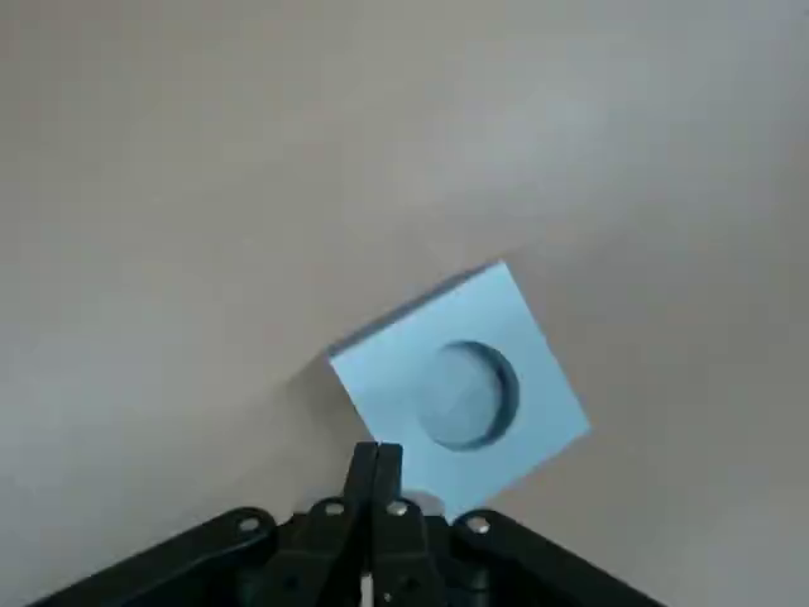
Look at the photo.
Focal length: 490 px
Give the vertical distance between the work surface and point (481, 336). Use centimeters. 7.9 centimetres
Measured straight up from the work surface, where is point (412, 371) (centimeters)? 7.8 centimetres
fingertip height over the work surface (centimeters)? 12.9 centimetres
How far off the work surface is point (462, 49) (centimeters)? 0.0 centimetres
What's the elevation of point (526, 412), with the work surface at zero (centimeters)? 7.9 centimetres
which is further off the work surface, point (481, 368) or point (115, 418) Point (481, 368)
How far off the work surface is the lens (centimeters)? 28.5 centimetres
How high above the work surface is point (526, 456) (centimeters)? 7.9 centimetres
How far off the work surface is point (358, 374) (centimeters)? 7.8 centimetres
